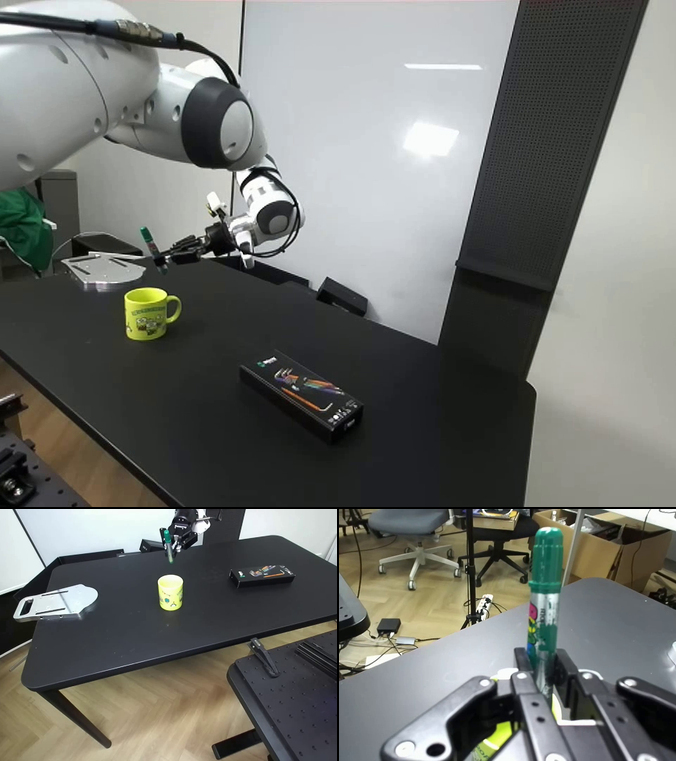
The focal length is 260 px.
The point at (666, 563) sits 2339 millimeters from the camera.
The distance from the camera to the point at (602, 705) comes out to 99 millimeters.
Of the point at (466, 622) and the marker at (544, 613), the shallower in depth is the marker at (544, 613).
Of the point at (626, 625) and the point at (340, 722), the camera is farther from the point at (626, 625).
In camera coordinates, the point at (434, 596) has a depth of 1931 millimeters.
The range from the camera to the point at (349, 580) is 2019 millimeters.
